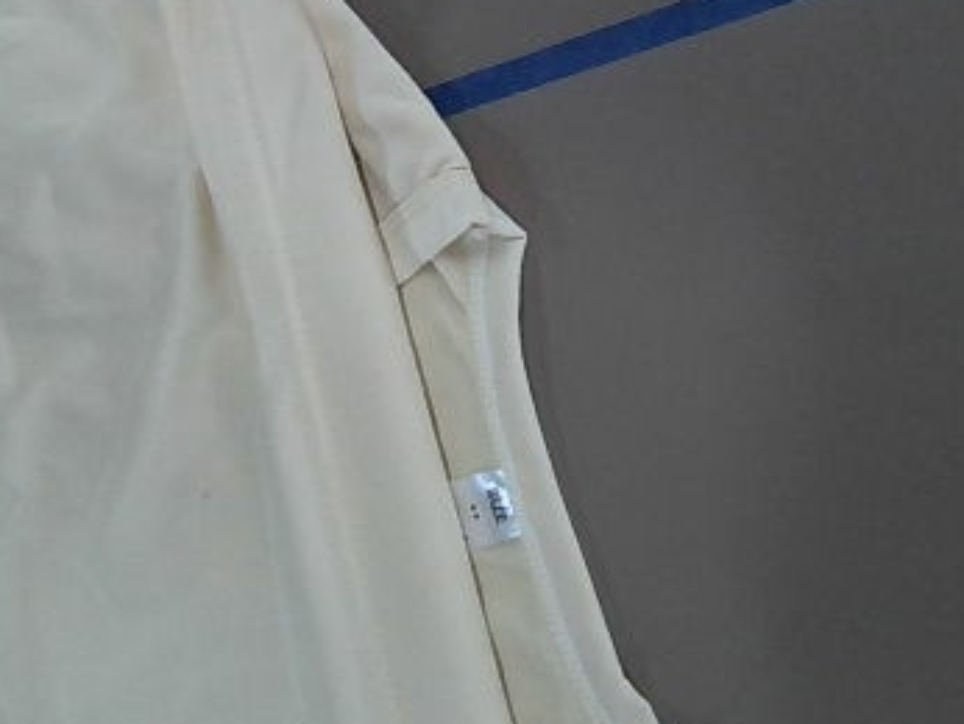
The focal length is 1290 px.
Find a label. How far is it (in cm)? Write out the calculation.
Pixel: (483, 494)
Endpoints: (479, 475), (496, 545)
Size in pixels = √((496 - 479)² + (545 - 475)²) = 72 px
Physical size ≈ 2.0 cm
Depth = focal length × physical size / size in pixels = 1290 × 2.0 / 72 = 35.8 cm
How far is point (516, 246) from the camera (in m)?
0.368
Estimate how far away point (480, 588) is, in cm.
36.7
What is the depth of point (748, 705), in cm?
34.2
